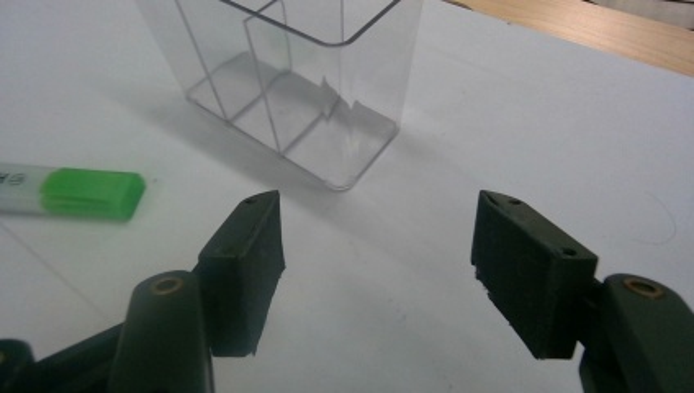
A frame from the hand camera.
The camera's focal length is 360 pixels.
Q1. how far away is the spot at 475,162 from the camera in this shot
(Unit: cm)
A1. 19.5 cm

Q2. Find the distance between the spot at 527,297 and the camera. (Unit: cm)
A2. 7.8 cm

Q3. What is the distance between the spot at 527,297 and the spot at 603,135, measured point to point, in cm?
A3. 17.8 cm

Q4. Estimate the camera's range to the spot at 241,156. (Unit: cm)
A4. 19.9 cm

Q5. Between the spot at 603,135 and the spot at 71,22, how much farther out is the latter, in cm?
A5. 6.6 cm

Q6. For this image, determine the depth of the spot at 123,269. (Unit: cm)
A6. 16.4 cm

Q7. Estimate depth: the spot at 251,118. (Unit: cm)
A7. 18.6 cm

